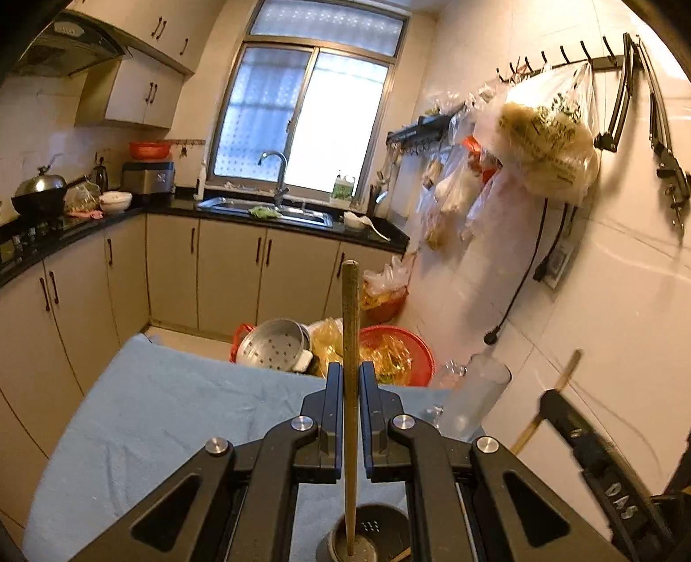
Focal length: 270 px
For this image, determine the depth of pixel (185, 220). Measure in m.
1.215 m
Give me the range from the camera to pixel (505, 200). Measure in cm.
53.2 cm
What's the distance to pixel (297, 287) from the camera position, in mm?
1419 mm
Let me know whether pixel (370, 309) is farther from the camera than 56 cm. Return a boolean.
true
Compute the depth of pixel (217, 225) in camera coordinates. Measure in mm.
1248 mm
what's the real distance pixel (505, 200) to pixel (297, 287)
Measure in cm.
110.5 cm
